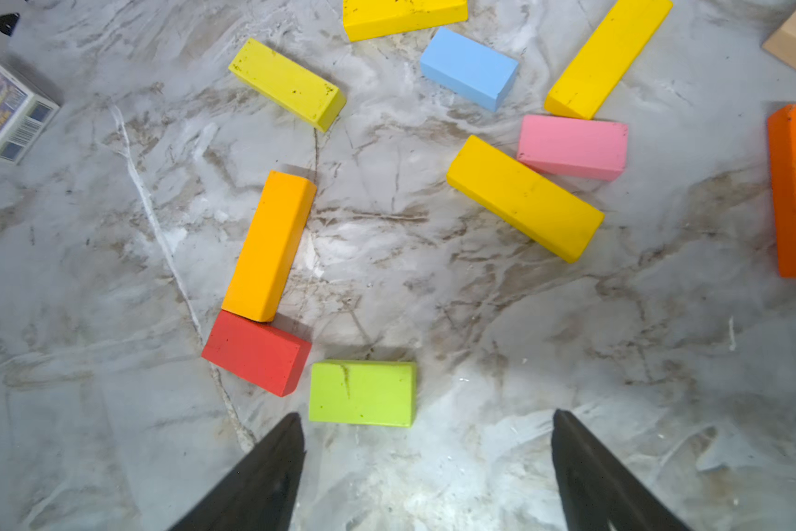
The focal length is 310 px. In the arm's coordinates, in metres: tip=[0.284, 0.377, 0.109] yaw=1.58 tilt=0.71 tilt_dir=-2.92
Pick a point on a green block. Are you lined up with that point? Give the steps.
Green block: at (363, 393)
Going straight down, the gripper lands at: (458, 380)
Gap right in the image ≈ -0.052 m
Gap up in the image ≈ -0.006 m
Image right, in the arm's axes = (cos(yaw), sin(yaw)) = (cos(1.58), sin(1.58)) = (-0.009, 1.000)
Image up, in the arm's axes = (-sin(yaw), cos(yaw)) = (-1.000, -0.009)
Move = gap right · image right + gap up · image up = -0.052 · (-0.009, 1.000) + (-0.006) · (-1.000, -0.009) = (0.006, -0.052) m
Target = tip + move = (0.284, 0.377) + (0.006, -0.052) = (0.290, 0.325) m
Length of the move = √(0.006² + (-0.052)²) = 0.052 m
Lined up (within 0.02 m)? 0.052 ≥ 0.02, so no
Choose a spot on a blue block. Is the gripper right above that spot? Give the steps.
Blue block: at (469, 67)
Going straight down, the gripper lands at: (458, 380)
Gap right in the image ≈ 0.012 m
Gap up in the image ≈ 0.182 m
Image right, in the arm's axes = (cos(yaw), sin(yaw)) = (cos(1.58), sin(1.58)) = (-0.009, 1.000)
Image up, in the arm's axes = (-sin(yaw), cos(yaw)) = (-1.000, -0.009)
Move = gap right · image right + gap up · image up = 0.012 · (-0.009, 1.000) + 0.182 · (-1.000, -0.009) = (-0.182, 0.010) m
Target = tip + move = (0.284, 0.377) + (-0.182, 0.010) = (0.102, 0.387) m
Length of the move = √((-0.182)² + 0.010²) = 0.182 m
Lined up (within 0.02 m)? 0.182 ≥ 0.02, so no
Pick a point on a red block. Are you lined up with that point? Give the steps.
Red block: at (254, 352)
Going straight down, the gripper lands at: (458, 380)
Gap right in the image ≈ -0.122 m
Gap up in the image ≈ 0.015 m
Image right, in the arm's axes = (cos(yaw), sin(yaw)) = (cos(1.58), sin(1.58)) = (-0.009, 1.000)
Image up, in the arm's axes = (-sin(yaw), cos(yaw)) = (-1.000, -0.009)
Move = gap right · image right + gap up · image up = -0.122 · (-0.009, 1.000) + 0.015 · (-1.000, -0.009) = (-0.014, -0.122) m
Target = tip + move = (0.284, 0.377) + (-0.014, -0.122) = (0.270, 0.255) m
Length of the move = √((-0.014)² + (-0.122)²) = 0.123 m
Lined up (within 0.02 m)? 0.123 ≥ 0.02, so no
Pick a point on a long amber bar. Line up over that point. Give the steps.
Long amber bar: at (268, 245)
Going straight down, the gripper lands at: (458, 380)
Gap right in the image ≈ -0.118 m
Gap up in the image ≈ 0.076 m
Image right, in the arm's axes = (cos(yaw), sin(yaw)) = (cos(1.58), sin(1.58)) = (-0.009, 1.000)
Image up, in the arm's axes = (-sin(yaw), cos(yaw)) = (-1.000, -0.009)
Move = gap right · image right + gap up · image up = -0.118 · (-0.009, 1.000) + 0.076 · (-1.000, -0.009) = (-0.075, -0.119) m
Target = tip + move = (0.284, 0.377) + (-0.075, -0.119) = (0.209, 0.258) m
Length of the move = √((-0.075)² + (-0.119)²) = 0.141 m
Lined up to begin with (within 0.02 m)? 0.141 ≥ 0.02, so no
